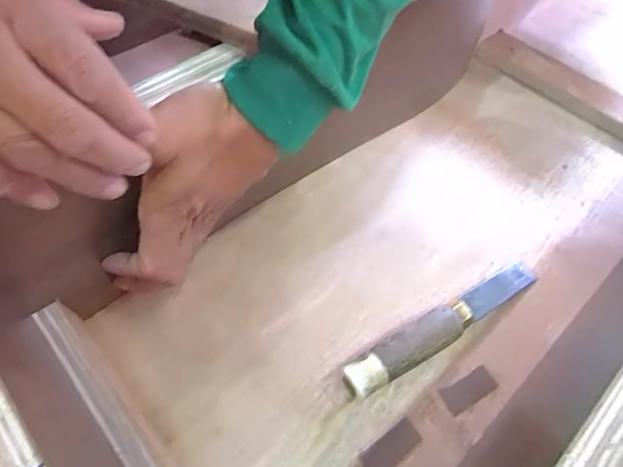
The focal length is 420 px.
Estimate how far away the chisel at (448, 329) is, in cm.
33.1
